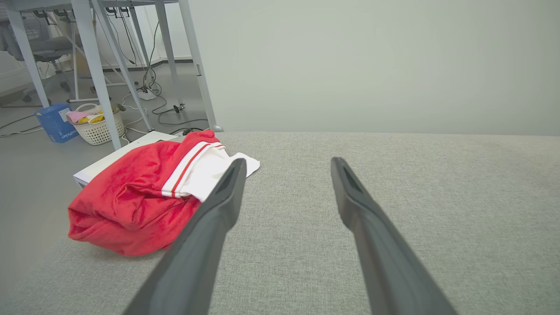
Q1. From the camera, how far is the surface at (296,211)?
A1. Approx. 10.8 in.

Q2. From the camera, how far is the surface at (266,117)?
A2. Approx. 27.9 in.

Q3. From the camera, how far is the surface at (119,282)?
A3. Approx. 8.5 in.

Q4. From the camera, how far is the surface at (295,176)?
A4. Approx. 13.0 in.

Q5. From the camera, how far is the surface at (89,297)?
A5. Approx. 8.1 in.

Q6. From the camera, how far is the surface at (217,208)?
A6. Approx. 3.0 in.

